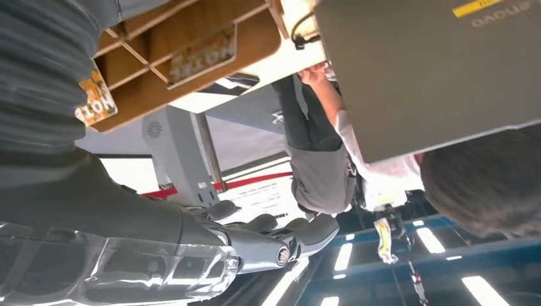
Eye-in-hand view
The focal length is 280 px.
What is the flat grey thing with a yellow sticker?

It is a Lenovo laptop, seen from the lid side.

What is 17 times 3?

It's 51.

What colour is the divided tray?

The divided tray is brown.

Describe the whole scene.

The view looks upside down, with ceiling lights along the bottom and a robot's dark grey arm and hand on the left. A laptop lid is at the upper right, next to a brown divided tray. A person in dark trousers and someone's dark hair are also visible.

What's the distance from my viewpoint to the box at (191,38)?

The box at (191,38) lies at roughly 7.5 in from the camera.

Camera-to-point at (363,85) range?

The picture puts the point at (363,85) at a depth of 12.1 in.

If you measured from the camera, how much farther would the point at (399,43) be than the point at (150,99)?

Relative to the camera, the point at (399,43) is deeper than the point at (150,99) by 3.0 in.

